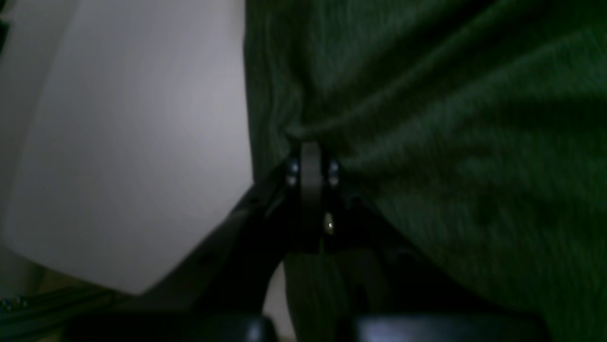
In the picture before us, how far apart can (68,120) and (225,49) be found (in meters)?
0.201

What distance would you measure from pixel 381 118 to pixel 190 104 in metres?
0.127

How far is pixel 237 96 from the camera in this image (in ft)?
0.511

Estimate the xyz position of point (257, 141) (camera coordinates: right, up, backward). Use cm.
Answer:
(-2.8, 1.7, -13.9)

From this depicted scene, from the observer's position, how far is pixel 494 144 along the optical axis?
0.108m

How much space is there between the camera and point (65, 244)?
0.763 feet

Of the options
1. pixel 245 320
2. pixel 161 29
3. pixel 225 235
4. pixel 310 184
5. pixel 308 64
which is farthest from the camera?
pixel 161 29

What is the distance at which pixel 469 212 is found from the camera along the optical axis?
110 mm

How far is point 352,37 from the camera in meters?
0.129

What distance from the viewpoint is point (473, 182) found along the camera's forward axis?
11.1 cm

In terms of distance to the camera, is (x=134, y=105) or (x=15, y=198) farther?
(x=15, y=198)

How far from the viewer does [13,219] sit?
28.5 centimetres

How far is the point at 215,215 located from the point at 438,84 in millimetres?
139

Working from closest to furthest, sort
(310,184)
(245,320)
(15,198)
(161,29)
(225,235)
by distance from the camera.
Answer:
(245,320) < (225,235) < (310,184) < (161,29) < (15,198)

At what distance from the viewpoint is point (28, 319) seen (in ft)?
1.276

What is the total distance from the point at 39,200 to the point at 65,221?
6.3 cm

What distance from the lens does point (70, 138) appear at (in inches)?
9.57

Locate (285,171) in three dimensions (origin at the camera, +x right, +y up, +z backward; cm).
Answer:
(-0.9, 0.1, -10.3)

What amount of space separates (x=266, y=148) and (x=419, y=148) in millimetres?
76

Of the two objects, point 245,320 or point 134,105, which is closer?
point 245,320

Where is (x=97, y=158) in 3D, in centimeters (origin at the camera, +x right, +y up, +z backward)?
(-18.1, 1.3, -21.9)

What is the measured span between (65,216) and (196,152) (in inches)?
6.99

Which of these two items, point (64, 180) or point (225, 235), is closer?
point (225, 235)
